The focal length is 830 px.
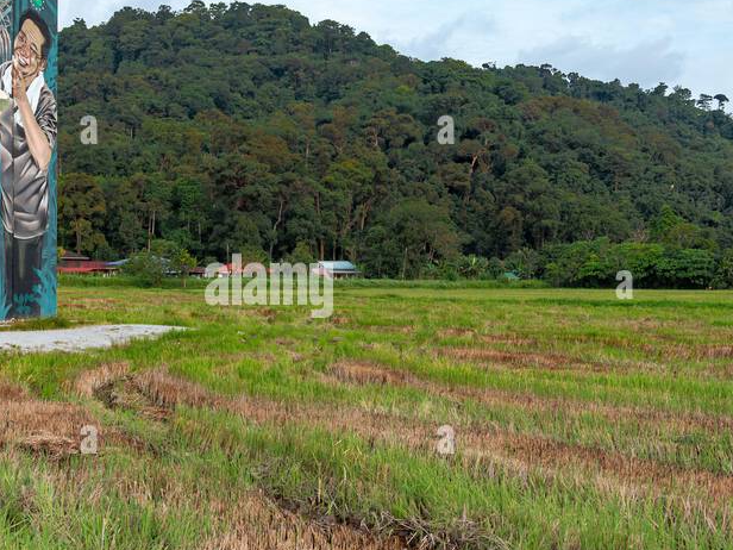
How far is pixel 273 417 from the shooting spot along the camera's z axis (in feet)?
38.3

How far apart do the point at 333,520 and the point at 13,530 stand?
279 centimetres

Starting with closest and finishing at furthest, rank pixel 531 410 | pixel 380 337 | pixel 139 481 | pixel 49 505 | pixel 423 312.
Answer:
pixel 49 505 → pixel 139 481 → pixel 531 410 → pixel 380 337 → pixel 423 312

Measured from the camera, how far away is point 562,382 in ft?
54.0

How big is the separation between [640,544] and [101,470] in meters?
4.89

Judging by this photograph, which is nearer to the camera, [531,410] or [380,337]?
[531,410]

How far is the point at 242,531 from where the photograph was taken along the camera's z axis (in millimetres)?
6282

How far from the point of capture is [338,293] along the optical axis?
6829 cm

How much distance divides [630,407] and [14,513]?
10.0 m

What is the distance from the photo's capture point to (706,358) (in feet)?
72.6

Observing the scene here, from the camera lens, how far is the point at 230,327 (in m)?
29.3

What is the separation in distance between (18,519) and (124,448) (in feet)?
10.9

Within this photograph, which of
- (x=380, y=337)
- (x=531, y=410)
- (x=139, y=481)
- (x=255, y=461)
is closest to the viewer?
(x=139, y=481)

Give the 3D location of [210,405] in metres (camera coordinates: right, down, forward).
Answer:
(-2.49, 2.07, 12.79)

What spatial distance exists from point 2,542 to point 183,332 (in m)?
21.7

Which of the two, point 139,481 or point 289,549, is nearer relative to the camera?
point 289,549

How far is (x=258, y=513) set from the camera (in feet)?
22.7

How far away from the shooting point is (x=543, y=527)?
674 centimetres

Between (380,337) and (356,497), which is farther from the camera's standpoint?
(380,337)

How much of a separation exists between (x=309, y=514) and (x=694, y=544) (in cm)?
314

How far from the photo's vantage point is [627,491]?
7824 millimetres

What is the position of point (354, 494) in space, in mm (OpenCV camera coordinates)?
(-131, 2114, 7848)

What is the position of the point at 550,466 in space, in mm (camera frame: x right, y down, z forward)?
(1941, 2064, 9034)
